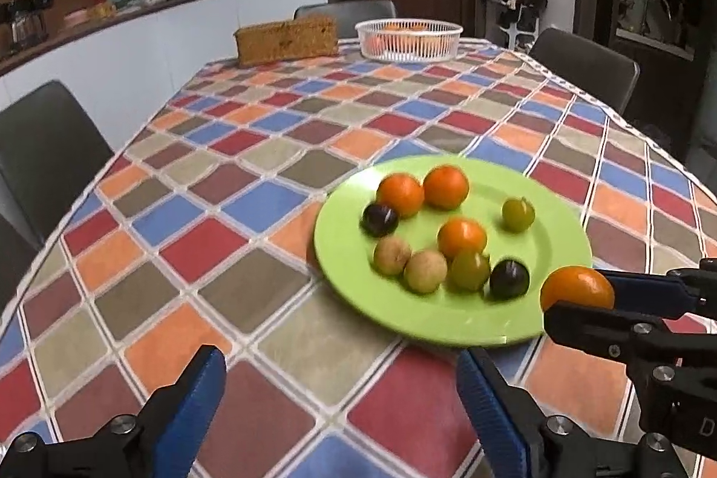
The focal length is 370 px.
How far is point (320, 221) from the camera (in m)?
0.293
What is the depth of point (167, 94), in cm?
165.7
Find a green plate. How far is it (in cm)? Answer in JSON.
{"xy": [447, 316], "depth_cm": 22.3}
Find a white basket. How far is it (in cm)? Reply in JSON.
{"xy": [386, 40], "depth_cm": 73.1}
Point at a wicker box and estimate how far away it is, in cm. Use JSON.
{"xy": [309, 37], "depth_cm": 80.3}
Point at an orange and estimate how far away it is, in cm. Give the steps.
Position in the image: (447, 184)
Edges: (445, 165), (445, 210)
Size in the image = 210 - 165 = 45 px
Actual size ~ 3.9 cm
Distance = focal length * actual size / size in the image = 370 * 3.9 / 45 = 32.1 cm
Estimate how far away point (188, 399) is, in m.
0.087
